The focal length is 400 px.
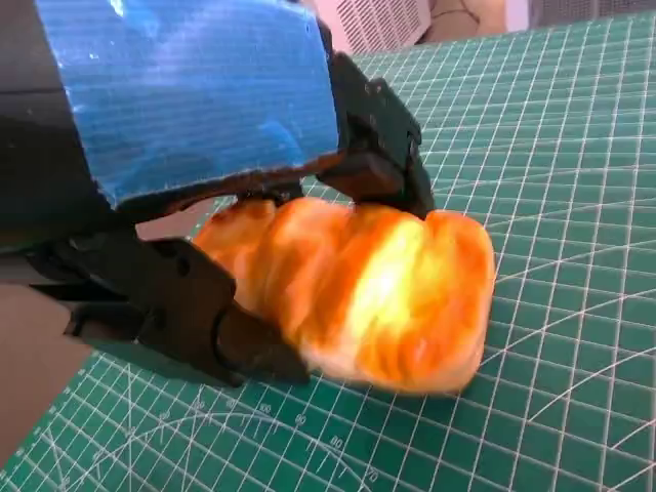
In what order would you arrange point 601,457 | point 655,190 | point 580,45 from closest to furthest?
point 601,457
point 655,190
point 580,45

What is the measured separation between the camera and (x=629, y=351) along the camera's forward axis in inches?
4.52

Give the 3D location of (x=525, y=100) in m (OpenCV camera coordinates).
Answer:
(0.101, -0.075, 0.203)

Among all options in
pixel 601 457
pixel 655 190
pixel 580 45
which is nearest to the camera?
pixel 601 457

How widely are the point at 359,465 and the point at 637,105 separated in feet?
0.612

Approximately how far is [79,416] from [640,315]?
0.728ft

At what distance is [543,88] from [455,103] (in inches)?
1.73

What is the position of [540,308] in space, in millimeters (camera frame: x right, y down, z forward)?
(71, 20, 133)

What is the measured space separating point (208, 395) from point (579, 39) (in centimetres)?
26.0

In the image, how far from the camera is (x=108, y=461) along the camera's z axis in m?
0.159

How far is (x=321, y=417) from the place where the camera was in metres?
0.137

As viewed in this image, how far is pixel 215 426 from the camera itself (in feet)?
0.492

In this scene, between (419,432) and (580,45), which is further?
(580,45)

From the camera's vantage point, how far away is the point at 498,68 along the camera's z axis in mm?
230

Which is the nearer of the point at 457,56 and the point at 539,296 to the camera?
the point at 539,296

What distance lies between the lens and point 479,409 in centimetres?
12.0

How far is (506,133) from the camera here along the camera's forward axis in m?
0.193

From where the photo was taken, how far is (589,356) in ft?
0.387

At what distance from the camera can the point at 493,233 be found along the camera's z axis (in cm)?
15.9

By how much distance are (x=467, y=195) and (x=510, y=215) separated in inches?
0.88

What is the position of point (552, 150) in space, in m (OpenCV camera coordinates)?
(0.099, -0.043, 0.175)

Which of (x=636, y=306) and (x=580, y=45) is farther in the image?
(x=580, y=45)

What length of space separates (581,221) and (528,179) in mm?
31
